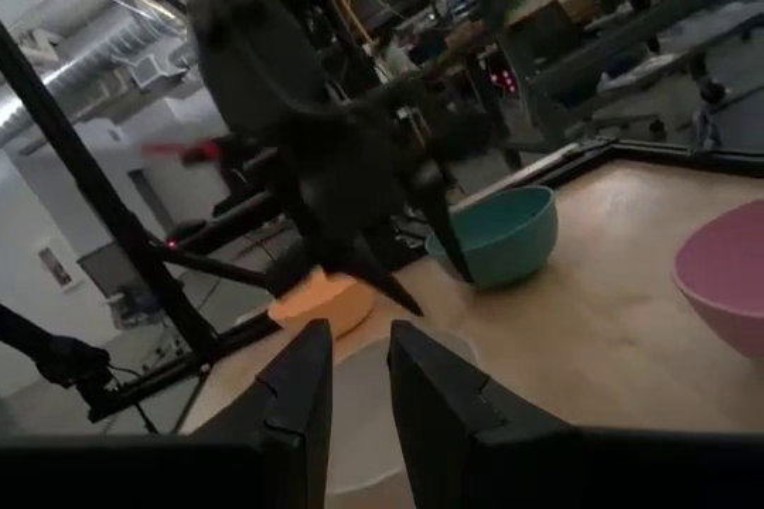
[INFO] lateral correction for the cyan bowl at column 498, row 245 (centimeters; count left as positive): -17
[INFO] sideways offset of the pink bowl at column 718, row 275 from fingertips (centimeters; positive means left): -25
[INFO] the cyan bowl at column 498, row 245 along-axis offset from the fingertips (centimeters): 34
[INFO] the pink bowl at column 718, row 275 along-axis offset from the fingertips (centimeters): 17
